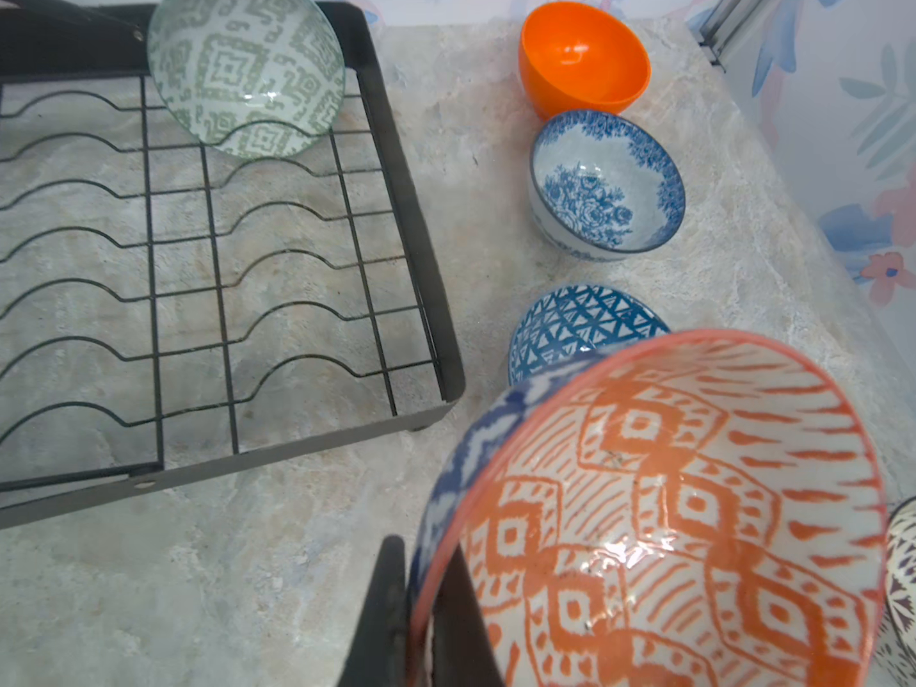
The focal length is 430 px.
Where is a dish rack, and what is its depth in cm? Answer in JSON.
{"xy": [108, 314], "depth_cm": 26.4}
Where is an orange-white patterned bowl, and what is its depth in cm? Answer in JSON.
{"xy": [667, 517], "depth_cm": 13.2}
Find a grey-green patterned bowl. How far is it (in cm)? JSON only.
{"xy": [244, 48], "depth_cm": 30.7}
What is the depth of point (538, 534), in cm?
13.0
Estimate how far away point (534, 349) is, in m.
0.285
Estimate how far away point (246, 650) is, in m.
0.224
